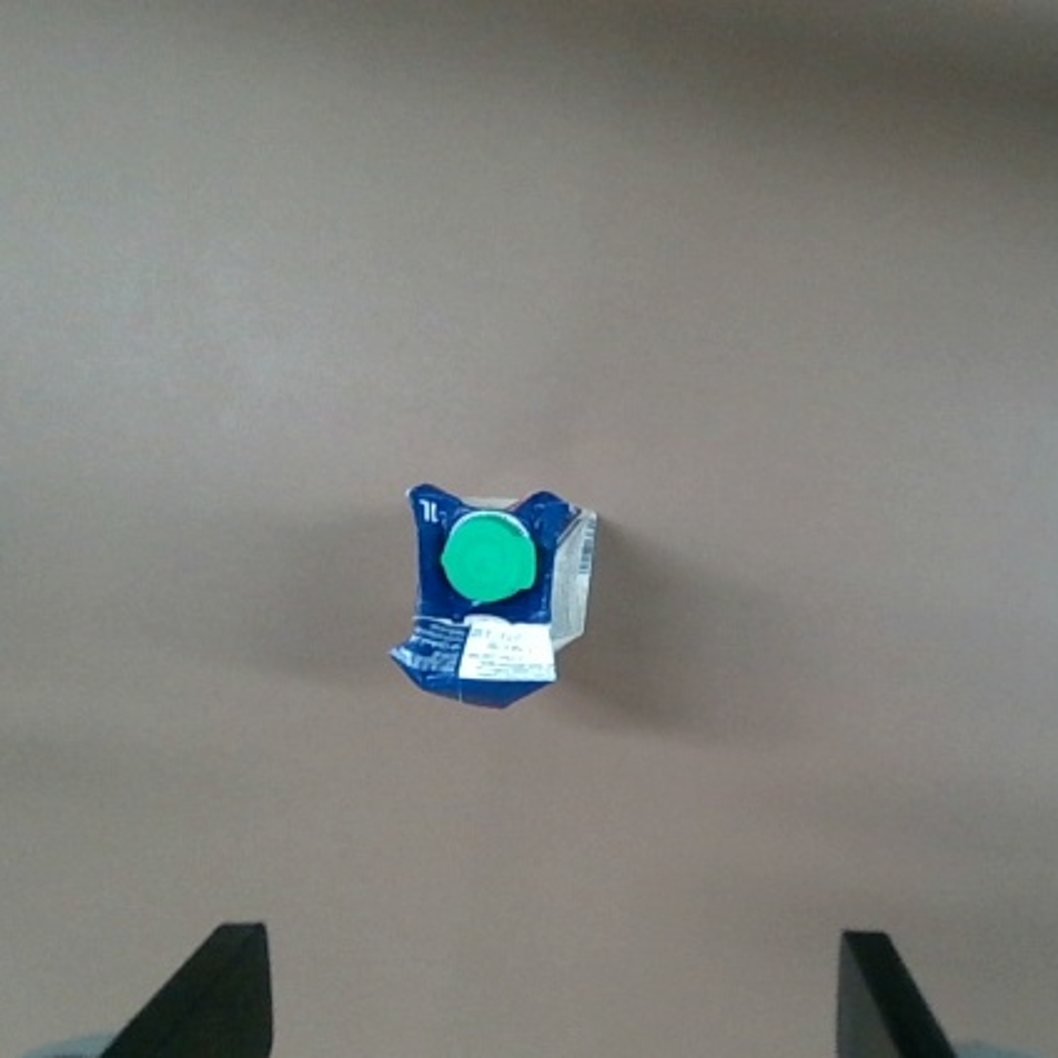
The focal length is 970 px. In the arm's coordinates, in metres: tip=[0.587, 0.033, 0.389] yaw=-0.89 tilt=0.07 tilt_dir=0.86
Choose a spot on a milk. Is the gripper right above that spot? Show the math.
Milk: at (490, 602)
Going straight down, the gripper lands at: (611, 675)
Gap right in the picture ≈ -0.039 m
Gap up in the picture ≈ 0.052 m
Picture right, in the arm's axes = (cos(yaw), sin(yaw)) = (cos(-0.89), sin(-0.89)) = (0.629, -0.777)
Picture up, in the arm's axes = (-sin(yaw), cos(yaw)) = (0.777, 0.629)
Move = gap right × picture right + gap up × picture up = -0.039 × (0.629, -0.777) + 0.052 × (0.777, 0.629) = (0.016, 0.063) m
New position = tip + move = (0.587, 0.033) + (0.016, 0.063) = (0.603, 0.096) m
Distance to move = √(0.016² + 0.063²) = 0.065 m
Lined up (within 0.02 m)? 0.065 ≥ 0.02, so no
